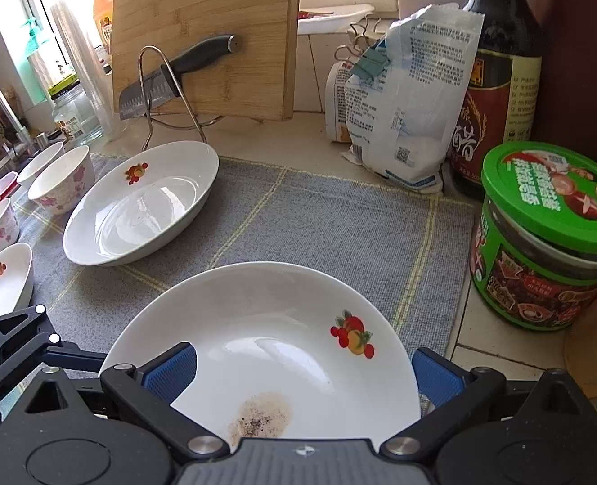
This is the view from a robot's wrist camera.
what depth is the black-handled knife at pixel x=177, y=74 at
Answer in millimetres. I'd estimate 326 millimetres.
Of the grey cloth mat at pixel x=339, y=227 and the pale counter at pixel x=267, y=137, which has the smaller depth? The grey cloth mat, by the look of it.
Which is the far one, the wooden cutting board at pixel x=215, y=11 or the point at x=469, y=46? The wooden cutting board at pixel x=215, y=11 is further away.
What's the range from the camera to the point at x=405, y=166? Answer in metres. Roughly 0.246 metres.
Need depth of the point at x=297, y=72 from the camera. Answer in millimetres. The depth is 378 millimetres.
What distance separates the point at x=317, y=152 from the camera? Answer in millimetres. The camera is 338 millimetres from the point at x=317, y=152.
